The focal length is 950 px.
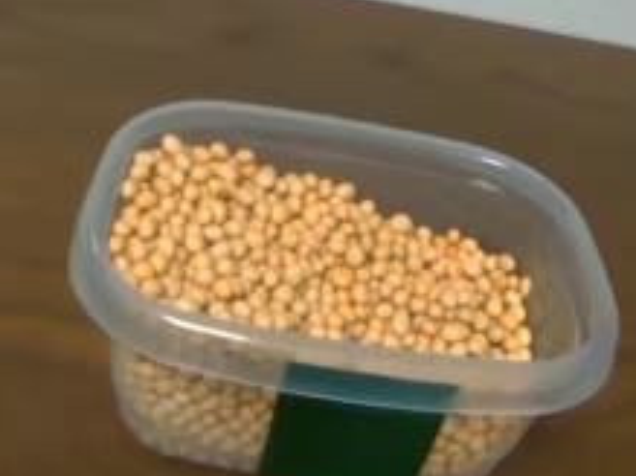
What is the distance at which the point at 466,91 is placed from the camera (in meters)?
0.53

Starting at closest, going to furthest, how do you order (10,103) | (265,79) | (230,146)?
(230,146)
(10,103)
(265,79)

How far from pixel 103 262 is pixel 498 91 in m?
0.34

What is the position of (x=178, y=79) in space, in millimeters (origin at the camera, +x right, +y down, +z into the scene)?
(-71, -81, 475)

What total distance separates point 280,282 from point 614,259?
20.5 cm

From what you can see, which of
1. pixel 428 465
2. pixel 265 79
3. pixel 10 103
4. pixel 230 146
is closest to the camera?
pixel 428 465

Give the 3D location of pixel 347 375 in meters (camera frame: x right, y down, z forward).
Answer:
(0.007, 0.034, 0.241)

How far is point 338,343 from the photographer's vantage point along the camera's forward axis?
245 millimetres

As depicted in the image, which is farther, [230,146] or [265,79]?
[265,79]

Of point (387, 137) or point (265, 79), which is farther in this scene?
point (265, 79)

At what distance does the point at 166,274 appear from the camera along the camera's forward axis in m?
0.27

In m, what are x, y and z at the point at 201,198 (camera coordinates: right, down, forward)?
(-0.036, -0.013, 0.294)

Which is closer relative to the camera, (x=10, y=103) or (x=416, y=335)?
(x=416, y=335)

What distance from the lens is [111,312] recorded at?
0.24 meters

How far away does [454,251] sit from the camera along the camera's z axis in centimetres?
32.7

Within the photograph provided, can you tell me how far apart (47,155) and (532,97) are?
280 millimetres

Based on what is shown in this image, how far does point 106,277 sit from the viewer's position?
24.5 cm

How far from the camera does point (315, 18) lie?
563mm

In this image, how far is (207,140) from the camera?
315 millimetres

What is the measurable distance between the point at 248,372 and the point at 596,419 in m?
0.16

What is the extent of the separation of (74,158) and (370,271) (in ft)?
0.54

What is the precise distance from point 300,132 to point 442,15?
315mm

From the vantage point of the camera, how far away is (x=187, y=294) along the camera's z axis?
26.3 centimetres
